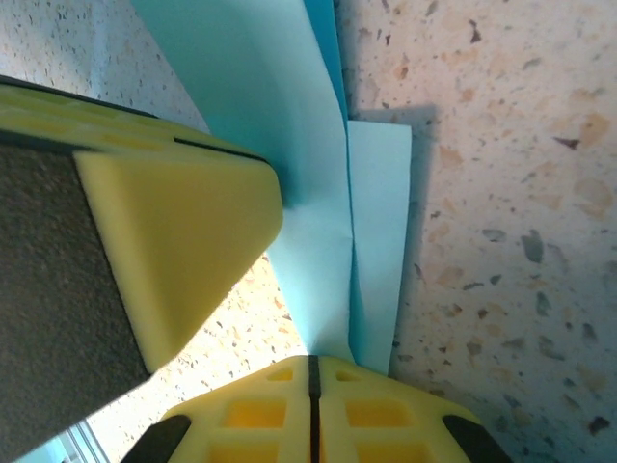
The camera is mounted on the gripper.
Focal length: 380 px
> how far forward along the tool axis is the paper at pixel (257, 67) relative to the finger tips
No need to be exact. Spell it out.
two centimetres
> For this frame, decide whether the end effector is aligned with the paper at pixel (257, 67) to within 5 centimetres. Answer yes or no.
no
